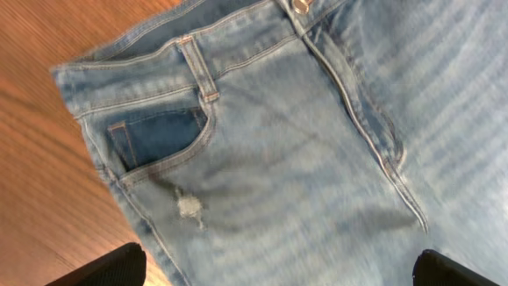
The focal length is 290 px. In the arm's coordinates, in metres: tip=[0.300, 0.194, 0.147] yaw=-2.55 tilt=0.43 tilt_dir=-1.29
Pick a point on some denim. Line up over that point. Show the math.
Denim: pixel (320, 141)
Where the gripper would land: (255, 188)
Offset right in the image ≈ 0.058 m
Offset up in the image ≈ 0.042 m
Image right, in the arm's axes = (cos(yaw), sin(yaw)) = (cos(-2.55), sin(-2.55)) = (-0.830, -0.558)
Image up, in the arm's axes = (-sin(yaw), cos(yaw)) = (0.558, -0.830)
Move = offset right × image right + offset up × image up = 0.058 × (-0.830, -0.558) + 0.042 × (0.558, -0.830) = (-0.025, -0.067) m
New position = tip + move = (0.300, 0.194) + (-0.025, -0.067) = (0.275, 0.127) m
Distance to move = √((-0.025)² + (-0.067)²) = 0.072 m
Lined up to begin with (within 0.02 m)? 0.072 ≥ 0.02, so no
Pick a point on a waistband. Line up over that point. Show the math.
Waistband: pixel (237, 29)
Where the gripper would land: (255, 188)
Offset right in the image ≈ -0.017 m
Offset up in the image ≈ 0.137 m
Image right, in the arm's axes = (cos(yaw), sin(yaw)) = (cos(-2.55), sin(-2.55)) = (-0.830, -0.558)
Image up, in the arm's axes = (-sin(yaw), cos(yaw)) = (0.558, -0.830)
Move = offset right × image right + offset up × image up = -0.017 × (-0.830, -0.558) + 0.137 × (0.558, -0.830) = (0.091, -0.104) m
New position = tip + move = (0.300, 0.194) + (0.091, -0.104) = (0.391, 0.090) m
Distance to move = √(0.091² + (-0.104)²) = 0.138 m
Lined up to begin with (within 0.02 m)? 0.138 ≥ 0.02, so no
